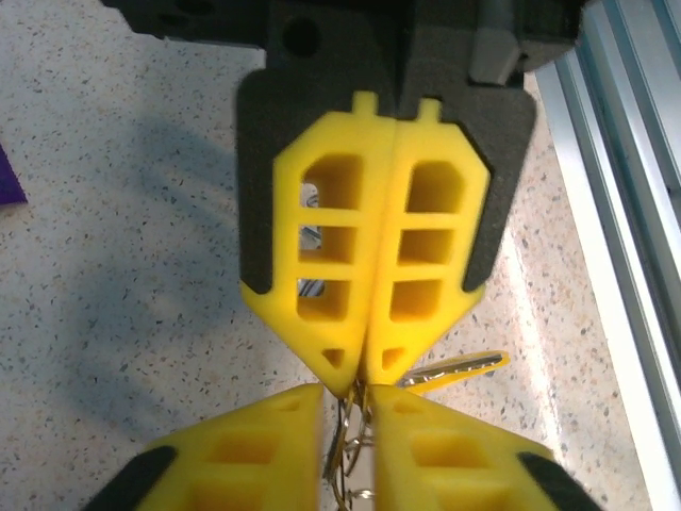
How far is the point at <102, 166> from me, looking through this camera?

10.0 inches

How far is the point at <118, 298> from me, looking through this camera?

9.1 inches

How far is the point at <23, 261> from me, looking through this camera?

9.4 inches

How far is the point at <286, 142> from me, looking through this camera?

2.6 inches

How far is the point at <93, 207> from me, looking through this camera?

9.7 inches

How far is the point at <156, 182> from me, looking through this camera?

9.8 inches

